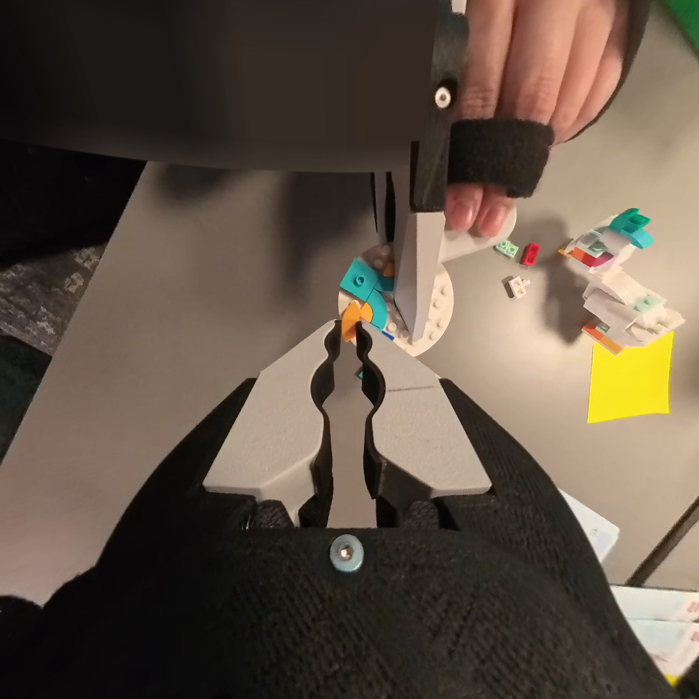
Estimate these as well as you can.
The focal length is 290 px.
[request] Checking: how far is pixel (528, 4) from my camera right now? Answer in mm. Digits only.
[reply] 102
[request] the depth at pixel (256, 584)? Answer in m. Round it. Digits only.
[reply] 0.05
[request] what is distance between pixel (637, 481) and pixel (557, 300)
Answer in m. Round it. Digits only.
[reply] 0.21
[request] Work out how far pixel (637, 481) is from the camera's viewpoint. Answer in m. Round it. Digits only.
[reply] 0.29
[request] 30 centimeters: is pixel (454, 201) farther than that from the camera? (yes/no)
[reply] no
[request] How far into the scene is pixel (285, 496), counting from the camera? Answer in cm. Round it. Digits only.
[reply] 7
